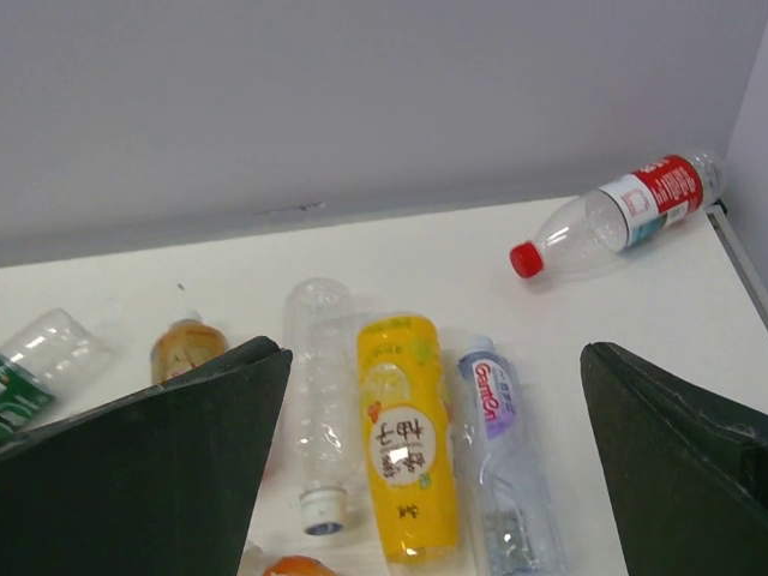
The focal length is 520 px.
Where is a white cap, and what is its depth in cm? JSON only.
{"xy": [323, 503], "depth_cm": 34.8}
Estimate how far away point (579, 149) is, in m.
0.581
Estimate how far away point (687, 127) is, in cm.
55.9
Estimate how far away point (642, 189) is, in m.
0.482
